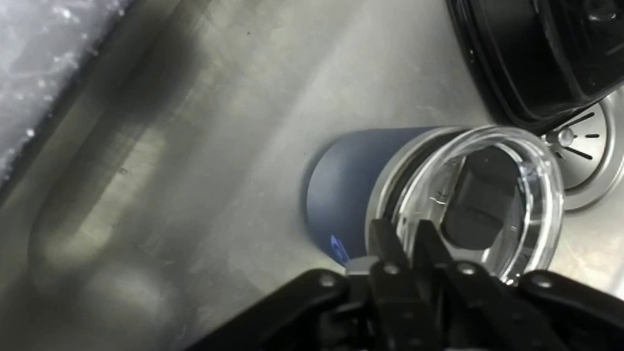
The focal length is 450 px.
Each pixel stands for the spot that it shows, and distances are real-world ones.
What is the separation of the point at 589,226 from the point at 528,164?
219 mm

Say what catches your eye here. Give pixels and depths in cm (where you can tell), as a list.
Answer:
- clear lid (478, 208)
- drain (587, 147): 35.8 cm

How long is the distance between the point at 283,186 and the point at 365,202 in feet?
0.323

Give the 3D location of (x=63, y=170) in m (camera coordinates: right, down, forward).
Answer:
(-0.123, -0.002, 0.229)

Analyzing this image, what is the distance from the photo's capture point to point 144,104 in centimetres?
25.2

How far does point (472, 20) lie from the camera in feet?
1.008

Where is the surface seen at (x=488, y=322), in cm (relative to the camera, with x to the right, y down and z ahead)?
(3.8, 3.2, 9.6)

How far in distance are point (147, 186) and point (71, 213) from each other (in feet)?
0.132

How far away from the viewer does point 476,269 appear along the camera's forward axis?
0.126 metres

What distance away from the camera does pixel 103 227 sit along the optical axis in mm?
249

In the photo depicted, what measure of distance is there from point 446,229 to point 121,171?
0.174 metres

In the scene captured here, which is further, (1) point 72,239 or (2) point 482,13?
(2) point 482,13

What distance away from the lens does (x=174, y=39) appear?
255 mm

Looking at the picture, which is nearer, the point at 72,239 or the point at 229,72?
the point at 72,239

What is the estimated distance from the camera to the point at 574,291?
0.113m

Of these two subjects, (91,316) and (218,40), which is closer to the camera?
(91,316)

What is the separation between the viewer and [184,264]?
0.882 feet

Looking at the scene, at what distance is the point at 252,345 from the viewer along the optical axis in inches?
3.68
